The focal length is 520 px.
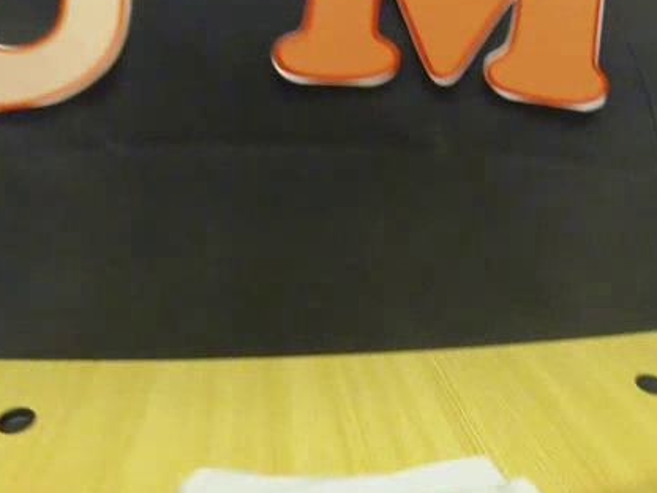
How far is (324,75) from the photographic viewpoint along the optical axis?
49.7 centimetres

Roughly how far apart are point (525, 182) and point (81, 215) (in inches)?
21.11

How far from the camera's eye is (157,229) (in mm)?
573

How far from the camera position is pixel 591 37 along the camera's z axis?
19.03 inches

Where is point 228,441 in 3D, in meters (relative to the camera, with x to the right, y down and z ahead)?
(-0.116, 0.254, 0.535)

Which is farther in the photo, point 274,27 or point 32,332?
point 32,332

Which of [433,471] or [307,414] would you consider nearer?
[433,471]

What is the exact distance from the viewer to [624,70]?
53.1 centimetres

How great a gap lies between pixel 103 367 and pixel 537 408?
2.039 feet

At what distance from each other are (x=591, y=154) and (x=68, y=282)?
696 mm

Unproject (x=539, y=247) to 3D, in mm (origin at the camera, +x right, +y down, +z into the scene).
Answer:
(281, -5, 633)

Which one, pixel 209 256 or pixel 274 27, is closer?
pixel 274 27

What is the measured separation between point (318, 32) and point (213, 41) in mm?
106

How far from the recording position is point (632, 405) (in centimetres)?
59.3

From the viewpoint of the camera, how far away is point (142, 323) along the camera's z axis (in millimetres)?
633

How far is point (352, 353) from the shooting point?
71.0 centimetres

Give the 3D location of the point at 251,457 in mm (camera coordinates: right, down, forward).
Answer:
(-84, 264, 510)

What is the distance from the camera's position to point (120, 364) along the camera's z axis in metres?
0.68

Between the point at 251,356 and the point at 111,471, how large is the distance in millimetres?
275

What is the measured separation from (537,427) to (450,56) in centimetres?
50.8

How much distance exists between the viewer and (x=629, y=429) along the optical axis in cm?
54.5
